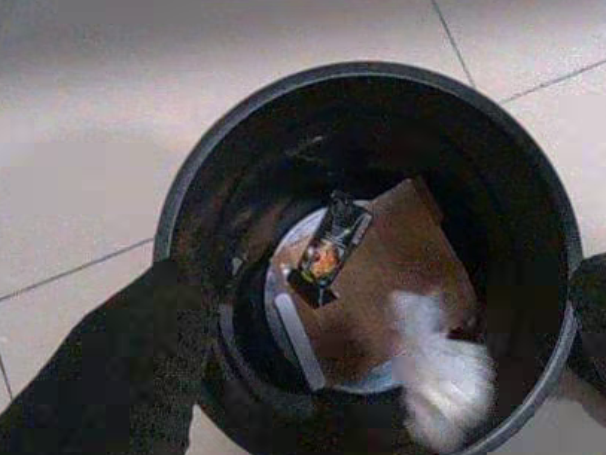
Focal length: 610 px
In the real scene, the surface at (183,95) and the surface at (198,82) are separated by two centimetres, point to point.
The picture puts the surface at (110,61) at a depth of sixty-five centimetres.
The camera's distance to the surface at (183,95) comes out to sixty-three centimetres.
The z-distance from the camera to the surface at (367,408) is fifty centimetres.
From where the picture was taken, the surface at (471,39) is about sixty-two centimetres away.
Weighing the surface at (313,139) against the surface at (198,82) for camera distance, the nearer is the surface at (313,139).
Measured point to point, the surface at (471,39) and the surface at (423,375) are thirty-five centimetres apart.
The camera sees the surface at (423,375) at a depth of fifty-one centimetres.
